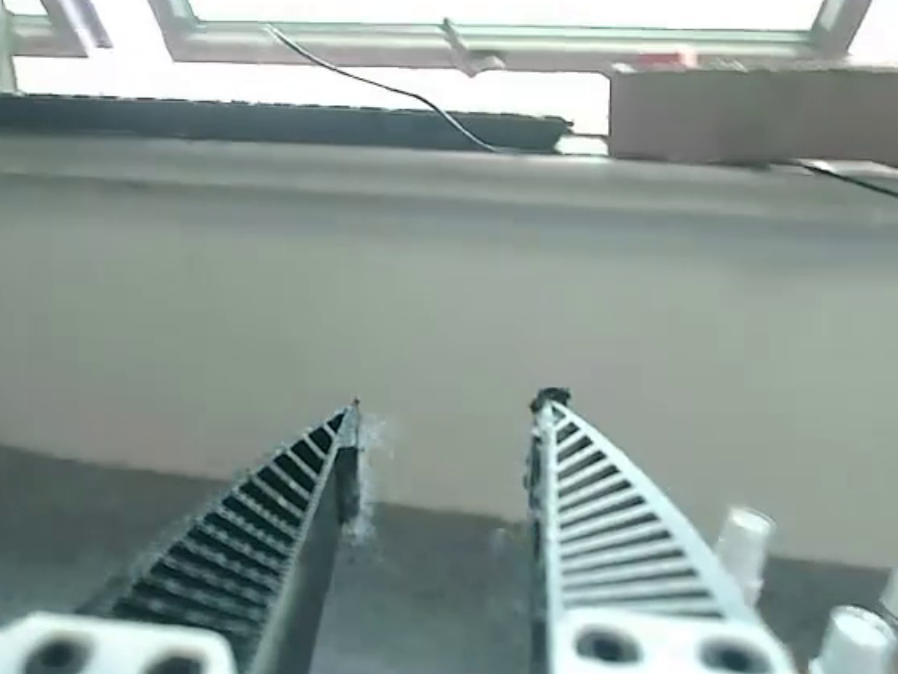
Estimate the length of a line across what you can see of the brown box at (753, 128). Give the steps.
Real span ≈ 5.4 cm
Edges: (753, 71), (753, 165)
Span in the image = 165 − 71 = 94 px
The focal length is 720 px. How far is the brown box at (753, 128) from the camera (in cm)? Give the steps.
Distance = focal length × real span ÷ span in the image = 720 × 5.4 ÷ 94 = 41.4 cm
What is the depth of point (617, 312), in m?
0.492
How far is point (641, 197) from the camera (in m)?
0.464
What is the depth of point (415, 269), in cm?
50.5
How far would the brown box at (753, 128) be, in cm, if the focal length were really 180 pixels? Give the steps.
Distance = focal length × real span ÷ span in the image = 180 × 5.4 ÷ 94 = 10.3 cm
